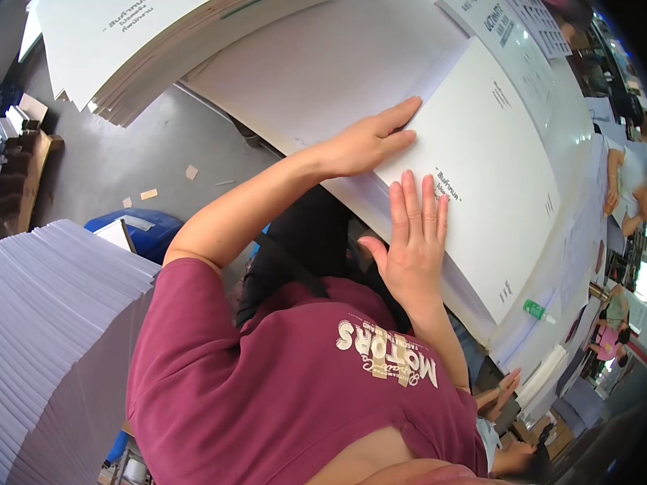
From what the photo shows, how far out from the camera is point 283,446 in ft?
0.394

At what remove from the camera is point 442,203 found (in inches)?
11.39

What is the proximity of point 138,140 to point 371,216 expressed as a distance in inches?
45.03

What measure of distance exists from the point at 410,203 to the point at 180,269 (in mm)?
264

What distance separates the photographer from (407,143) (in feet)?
0.832

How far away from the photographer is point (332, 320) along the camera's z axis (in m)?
0.247

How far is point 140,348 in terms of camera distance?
0.152 metres

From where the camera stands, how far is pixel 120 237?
0.483 m

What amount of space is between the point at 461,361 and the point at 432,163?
1.033 feet

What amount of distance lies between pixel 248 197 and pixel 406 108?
0.693 feet

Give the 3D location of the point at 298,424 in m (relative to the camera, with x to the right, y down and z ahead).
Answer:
(-0.014, 0.124, 0.137)

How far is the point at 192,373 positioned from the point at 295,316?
122mm

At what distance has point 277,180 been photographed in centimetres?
25.6

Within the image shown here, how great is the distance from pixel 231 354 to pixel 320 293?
0.807 feet

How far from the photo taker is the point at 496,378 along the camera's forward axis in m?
2.276

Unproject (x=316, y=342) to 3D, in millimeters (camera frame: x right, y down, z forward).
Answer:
(-5, 90, 212)

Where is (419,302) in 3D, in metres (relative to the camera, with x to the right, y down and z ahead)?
(0.126, 0.076, 0.301)

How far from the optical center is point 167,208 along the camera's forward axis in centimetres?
97.5
